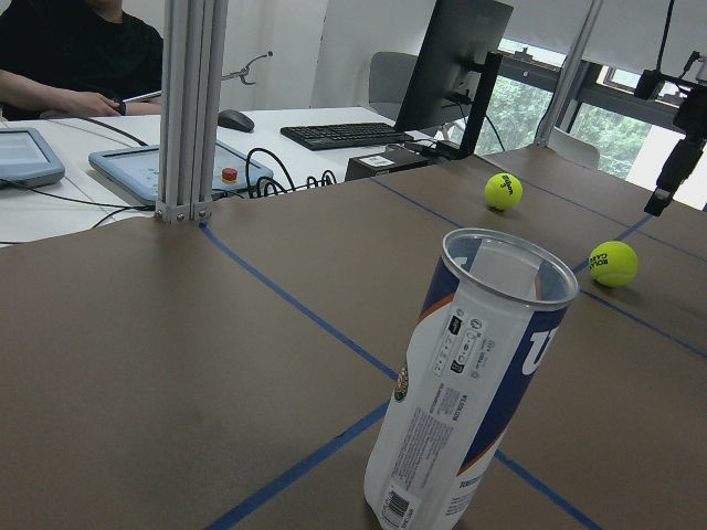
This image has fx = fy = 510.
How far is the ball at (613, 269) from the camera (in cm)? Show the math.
Real span ≈ 7.0 cm
Opposite edges: (613, 241), (613, 286)
Span in pixels = 286 - 241 = 45 px
Distance from the camera = focal length * real span / span in pixels = 510 * 7.0 / 45 = 79.3 cm
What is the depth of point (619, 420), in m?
0.52
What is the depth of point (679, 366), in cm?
63.7
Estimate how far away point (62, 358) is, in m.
0.43
